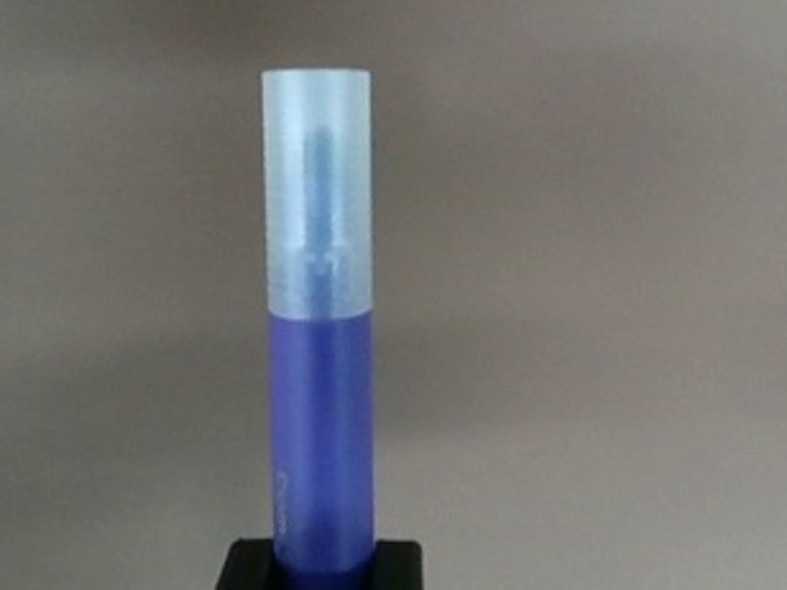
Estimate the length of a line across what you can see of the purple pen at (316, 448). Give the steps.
True span ≈ 1.5 cm
Opposite edges: (272, 449), (371, 447)
Span in the image = √((371 − 272)² + (449 − 447)²) = 99 px
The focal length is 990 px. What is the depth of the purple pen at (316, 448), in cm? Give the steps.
Distance = focal length × true span / span in the image = 990 × 1.5 / 99 = 15.0 cm
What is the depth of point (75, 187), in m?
0.201
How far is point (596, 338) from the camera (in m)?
0.237
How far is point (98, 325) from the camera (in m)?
0.215
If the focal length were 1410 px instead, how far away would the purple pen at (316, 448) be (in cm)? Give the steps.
Distance = focal length × true span / span in the image = 1410 × 1.5 / 99 = 21.4 cm
